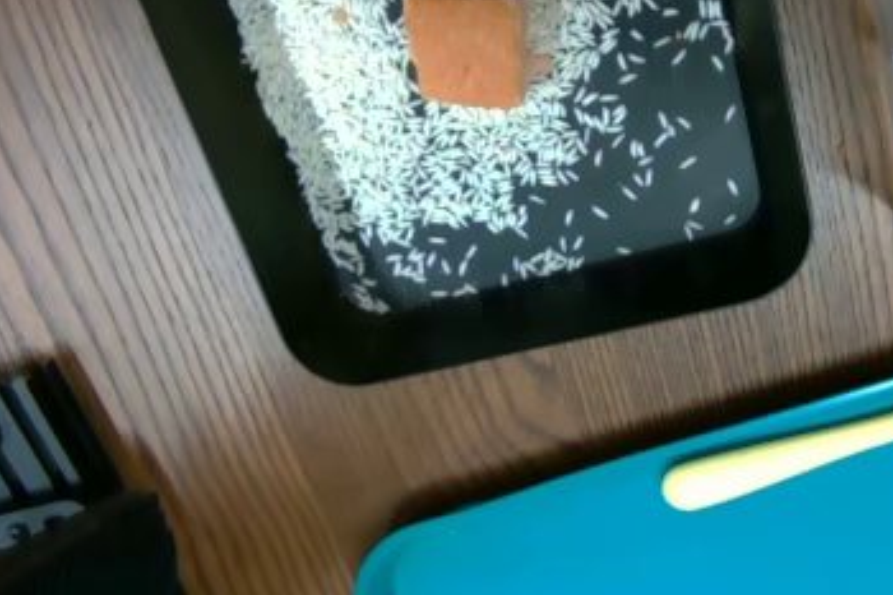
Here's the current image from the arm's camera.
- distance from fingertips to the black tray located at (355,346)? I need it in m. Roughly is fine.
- 0.23 meters
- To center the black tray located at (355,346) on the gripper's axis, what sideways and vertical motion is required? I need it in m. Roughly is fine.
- 0.08 meters to the left; 0.10 meters down
